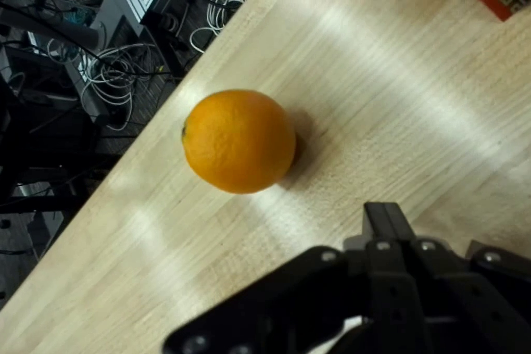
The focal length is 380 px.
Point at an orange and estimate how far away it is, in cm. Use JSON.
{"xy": [240, 141], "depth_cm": 17.4}
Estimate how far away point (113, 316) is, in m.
0.332
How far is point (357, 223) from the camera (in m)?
0.201
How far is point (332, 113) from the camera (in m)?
0.208
